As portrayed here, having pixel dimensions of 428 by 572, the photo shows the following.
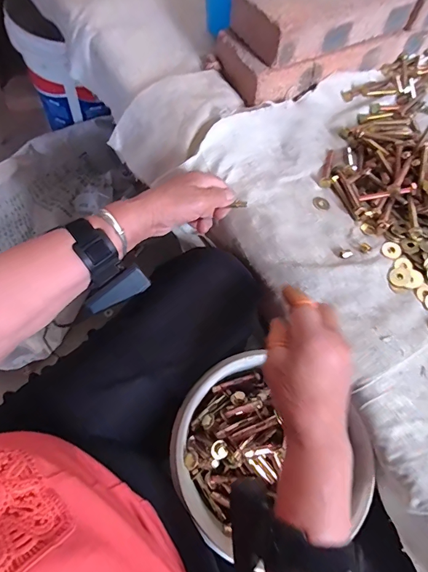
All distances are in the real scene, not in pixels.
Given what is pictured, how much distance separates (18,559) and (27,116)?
1250 millimetres

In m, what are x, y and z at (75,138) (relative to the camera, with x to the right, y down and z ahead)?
(-0.367, -0.390, 1.012)

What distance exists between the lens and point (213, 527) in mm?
419

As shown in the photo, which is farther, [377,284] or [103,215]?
[377,284]

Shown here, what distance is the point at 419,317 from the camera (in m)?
0.42

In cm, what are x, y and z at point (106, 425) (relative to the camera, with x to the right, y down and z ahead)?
(-11.6, 15.2, 41.2)

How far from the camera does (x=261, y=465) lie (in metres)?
0.43

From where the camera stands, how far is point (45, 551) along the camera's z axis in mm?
221

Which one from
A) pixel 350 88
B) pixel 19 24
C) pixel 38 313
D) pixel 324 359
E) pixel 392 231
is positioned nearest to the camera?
pixel 324 359

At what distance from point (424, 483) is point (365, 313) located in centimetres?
17.1

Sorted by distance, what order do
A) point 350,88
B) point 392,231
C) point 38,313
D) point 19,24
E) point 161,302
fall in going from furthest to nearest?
1. point 19,24
2. point 350,88
3. point 392,231
4. point 161,302
5. point 38,313

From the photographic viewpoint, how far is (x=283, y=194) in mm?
471

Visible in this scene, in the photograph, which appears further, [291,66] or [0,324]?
[291,66]

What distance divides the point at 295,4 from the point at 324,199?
0.792 ft

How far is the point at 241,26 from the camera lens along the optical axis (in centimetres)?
50.6

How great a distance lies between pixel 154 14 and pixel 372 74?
1.109 feet

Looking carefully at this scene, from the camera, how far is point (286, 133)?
51.1 centimetres

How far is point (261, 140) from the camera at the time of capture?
49.9 cm

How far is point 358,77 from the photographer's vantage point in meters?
0.56

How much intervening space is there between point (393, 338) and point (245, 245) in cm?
19.3

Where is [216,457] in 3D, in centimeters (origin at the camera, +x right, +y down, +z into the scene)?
(0.3, 20.0, 44.4)

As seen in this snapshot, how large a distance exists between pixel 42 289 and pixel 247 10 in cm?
43.0

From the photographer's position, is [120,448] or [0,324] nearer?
[0,324]
